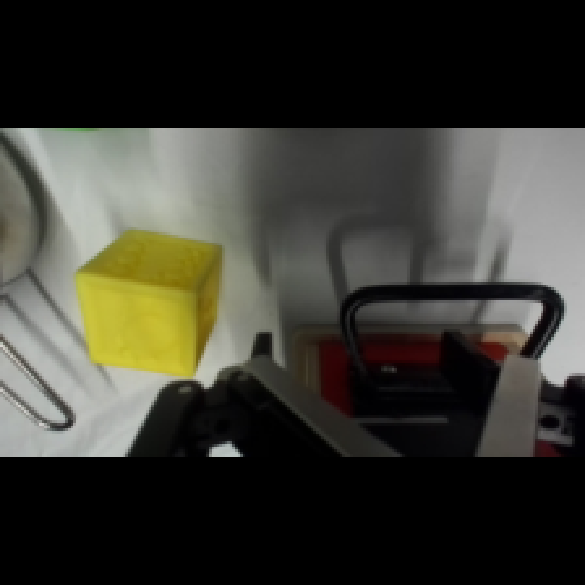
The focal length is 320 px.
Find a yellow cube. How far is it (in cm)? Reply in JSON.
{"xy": [150, 301], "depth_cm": 15.1}
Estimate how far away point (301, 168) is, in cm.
16.7
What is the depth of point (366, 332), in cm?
21.8
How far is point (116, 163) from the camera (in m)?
0.167
